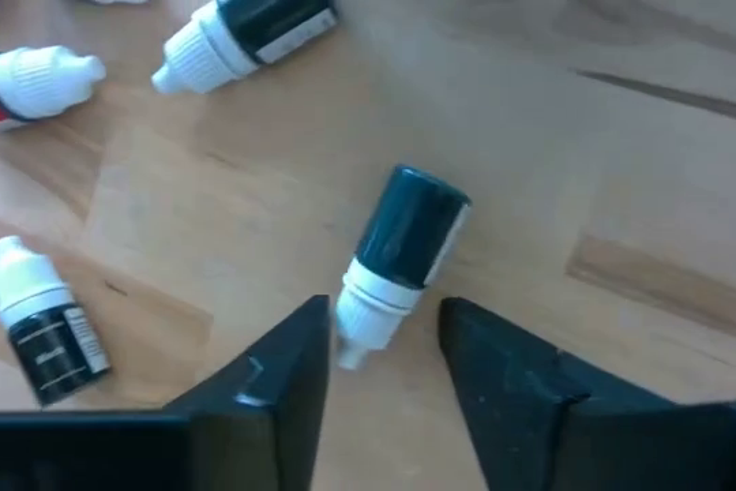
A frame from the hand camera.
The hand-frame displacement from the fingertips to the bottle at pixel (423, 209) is 0.3 centimetres right, 3.0 centimetres up and 0.5 centimetres back.
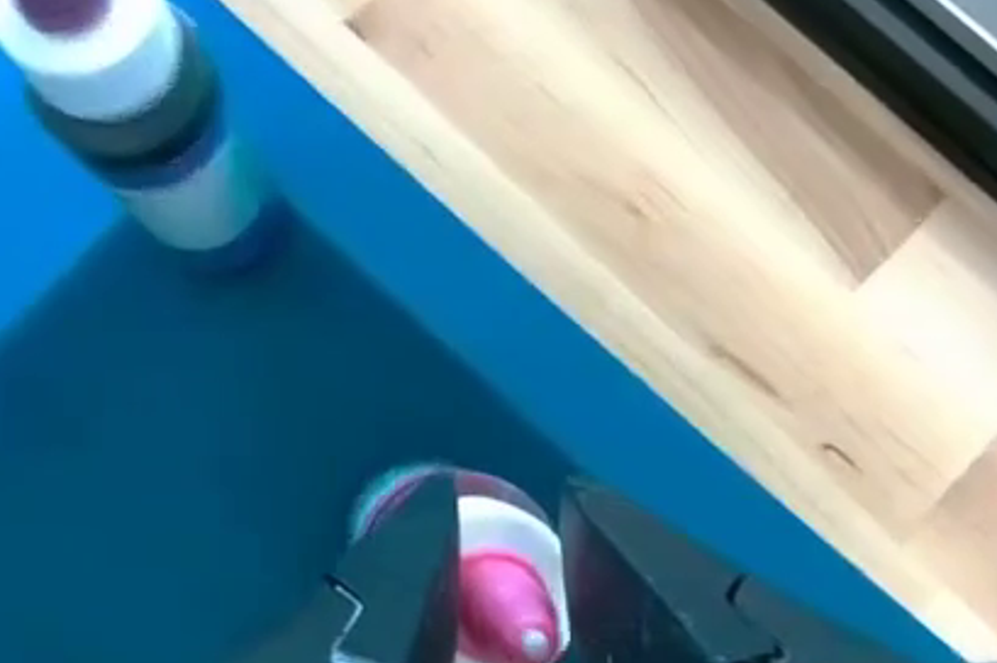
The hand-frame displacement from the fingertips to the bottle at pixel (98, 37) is 6.8 centimetres left, 6.4 centimetres up and 4.4 centimetres forward.
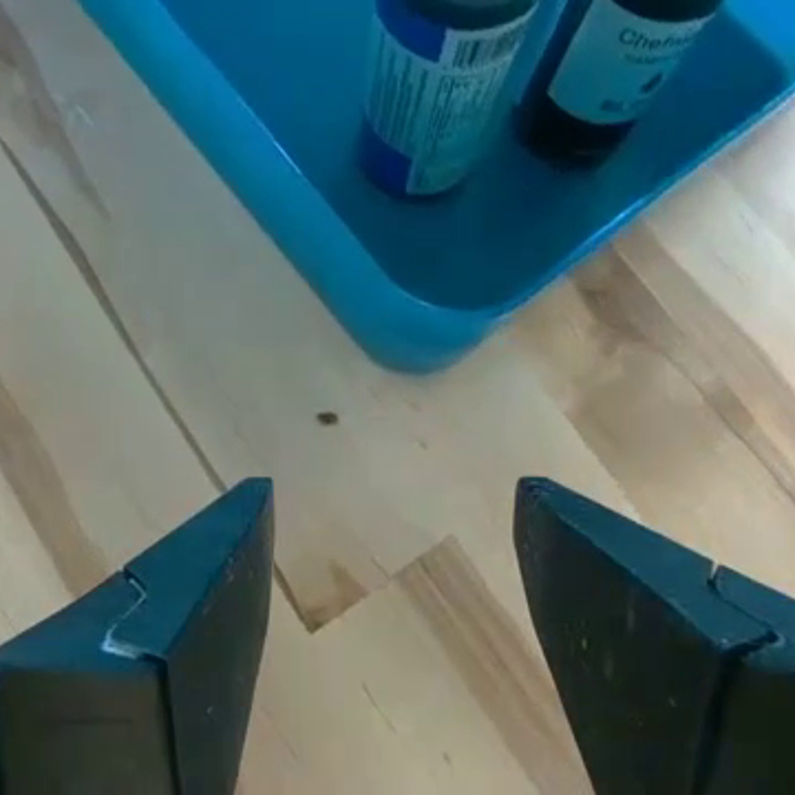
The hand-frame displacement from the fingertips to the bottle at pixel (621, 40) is 5.3 centimetres right, 7.5 centimetres up and 8.7 centimetres forward.
